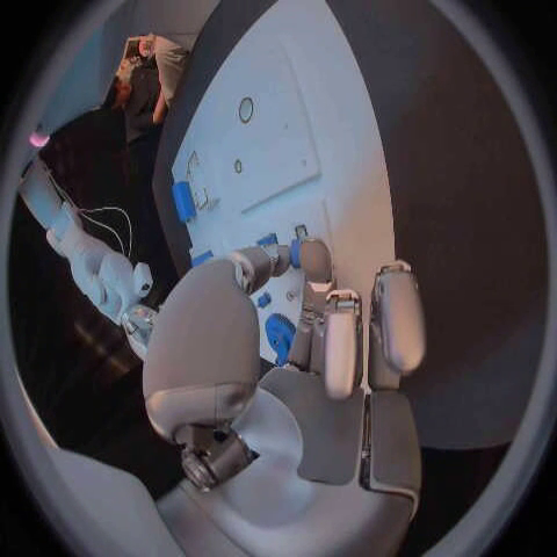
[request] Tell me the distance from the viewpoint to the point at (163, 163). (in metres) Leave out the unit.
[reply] 0.34
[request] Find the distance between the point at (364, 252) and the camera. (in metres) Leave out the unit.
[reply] 0.12
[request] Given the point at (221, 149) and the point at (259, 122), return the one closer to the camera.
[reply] point at (259, 122)
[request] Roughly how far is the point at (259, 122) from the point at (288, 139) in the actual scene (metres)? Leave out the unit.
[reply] 0.04
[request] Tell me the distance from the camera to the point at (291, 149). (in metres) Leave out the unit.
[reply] 0.11
